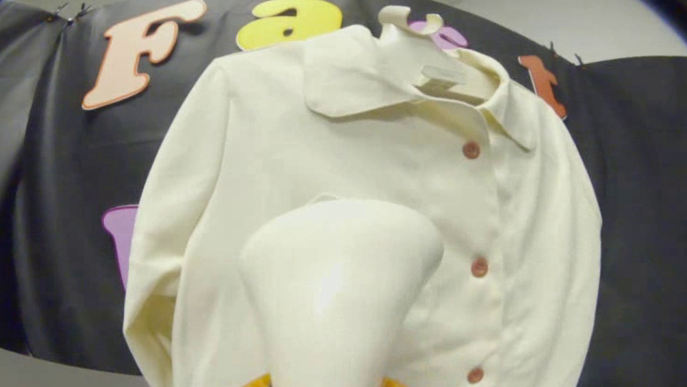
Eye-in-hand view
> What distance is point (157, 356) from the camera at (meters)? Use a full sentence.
In this image, the depth of point (157, 356) is roughly 0.140 meters.
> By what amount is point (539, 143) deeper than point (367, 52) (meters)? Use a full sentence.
The additional distance from the camera to point (539, 143), beyond point (367, 52), is 0.051 meters.
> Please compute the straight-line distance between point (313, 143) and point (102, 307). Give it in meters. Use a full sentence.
Point (102, 307) lies at a distance from point (313, 143) of about 0.568 meters.
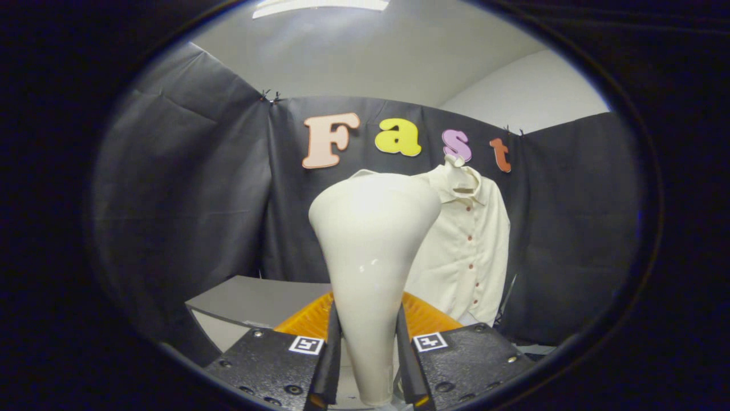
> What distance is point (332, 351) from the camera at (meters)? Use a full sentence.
In this image, the depth of point (332, 351) is roughly 0.062 meters.
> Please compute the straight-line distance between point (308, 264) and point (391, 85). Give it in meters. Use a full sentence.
Point (391, 85) lies at a distance from point (308, 264) of about 2.271 meters.
